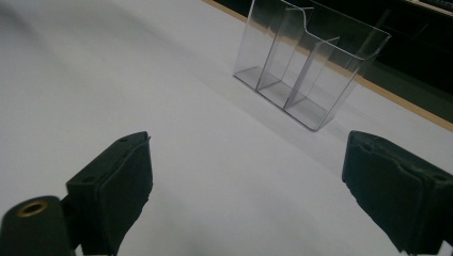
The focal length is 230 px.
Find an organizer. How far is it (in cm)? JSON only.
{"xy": [309, 48], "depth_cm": 21.6}
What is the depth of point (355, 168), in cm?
8.2
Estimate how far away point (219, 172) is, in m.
0.181
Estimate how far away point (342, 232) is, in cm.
16.7
